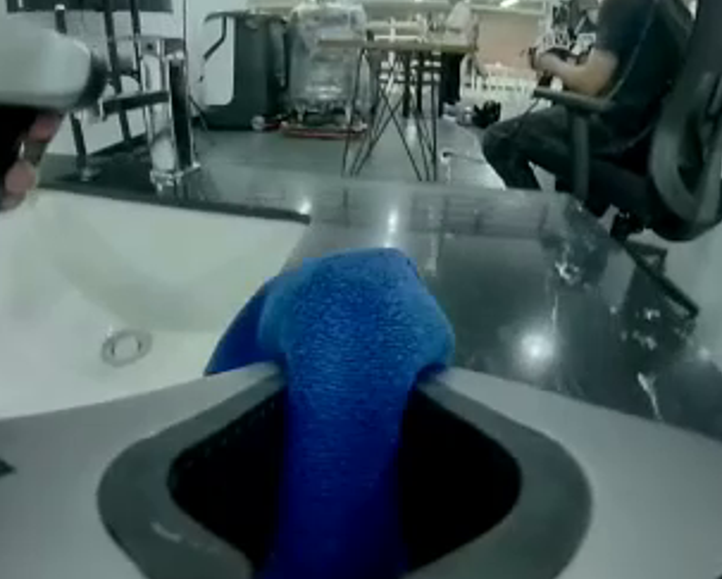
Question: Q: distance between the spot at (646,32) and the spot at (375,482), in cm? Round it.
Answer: 115 centimeters

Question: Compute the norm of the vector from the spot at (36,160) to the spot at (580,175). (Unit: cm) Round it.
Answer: 107 centimeters

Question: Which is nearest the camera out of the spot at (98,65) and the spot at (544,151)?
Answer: The spot at (98,65)

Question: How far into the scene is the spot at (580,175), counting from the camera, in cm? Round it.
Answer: 86 centimeters

